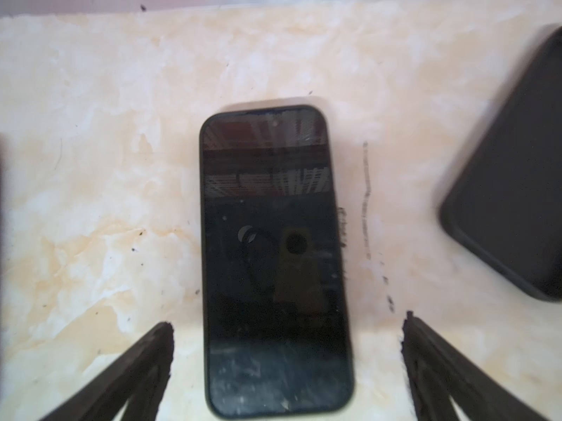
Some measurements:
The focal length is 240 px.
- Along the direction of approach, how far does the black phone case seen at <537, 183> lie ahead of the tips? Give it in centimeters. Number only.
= 6.2
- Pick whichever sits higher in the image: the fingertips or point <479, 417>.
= the fingertips
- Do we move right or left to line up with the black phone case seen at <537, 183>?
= right
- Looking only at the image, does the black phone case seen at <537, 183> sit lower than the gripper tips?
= no
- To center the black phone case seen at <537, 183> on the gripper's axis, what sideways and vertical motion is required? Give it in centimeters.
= 14.4 to the right, 3.8 up
